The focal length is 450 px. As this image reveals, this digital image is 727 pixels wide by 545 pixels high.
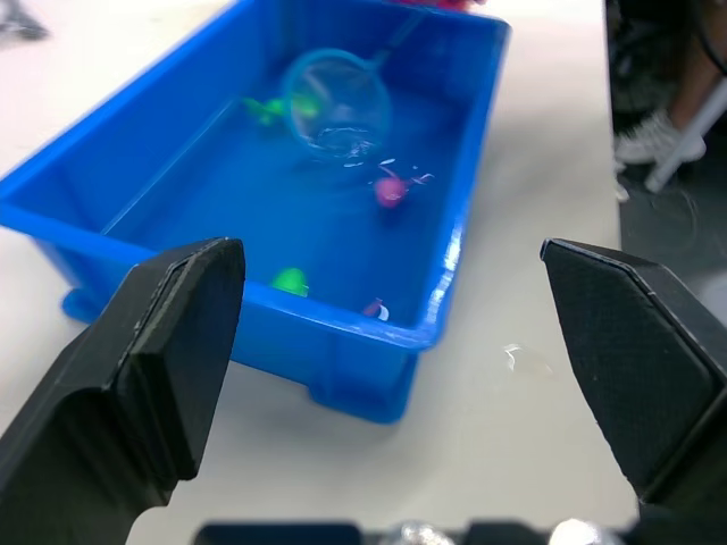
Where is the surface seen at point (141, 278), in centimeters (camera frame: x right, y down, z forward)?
(-3.4, 0.1, 6.9)

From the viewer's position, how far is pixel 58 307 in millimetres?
233

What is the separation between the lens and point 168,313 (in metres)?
0.062

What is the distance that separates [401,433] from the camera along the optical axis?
20.8 centimetres

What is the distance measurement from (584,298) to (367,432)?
14.8 centimetres

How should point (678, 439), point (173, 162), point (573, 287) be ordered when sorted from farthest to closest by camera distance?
point (173, 162) > point (573, 287) > point (678, 439)

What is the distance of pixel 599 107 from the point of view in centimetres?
42.1

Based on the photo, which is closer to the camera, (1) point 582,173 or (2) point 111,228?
(2) point 111,228

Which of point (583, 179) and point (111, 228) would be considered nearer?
point (111, 228)

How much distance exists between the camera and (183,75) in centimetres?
26.5

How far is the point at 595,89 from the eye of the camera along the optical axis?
0.445 metres

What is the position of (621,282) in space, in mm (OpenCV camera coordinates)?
(43, 2, 71)

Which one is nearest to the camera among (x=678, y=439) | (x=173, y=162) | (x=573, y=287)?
(x=678, y=439)

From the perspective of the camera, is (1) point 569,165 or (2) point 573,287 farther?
(1) point 569,165

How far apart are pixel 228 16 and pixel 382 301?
21.6cm

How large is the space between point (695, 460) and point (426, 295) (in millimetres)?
124

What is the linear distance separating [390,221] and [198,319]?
0.215 meters

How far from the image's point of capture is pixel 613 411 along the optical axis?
7.4 cm

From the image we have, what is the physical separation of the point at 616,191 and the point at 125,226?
0.348 m

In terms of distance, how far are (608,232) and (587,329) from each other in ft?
0.879

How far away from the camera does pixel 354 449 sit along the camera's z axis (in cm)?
20.2

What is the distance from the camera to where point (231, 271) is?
8.9 centimetres

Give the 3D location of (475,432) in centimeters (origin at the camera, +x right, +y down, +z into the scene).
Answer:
(5.5, 7.7, 21.1)
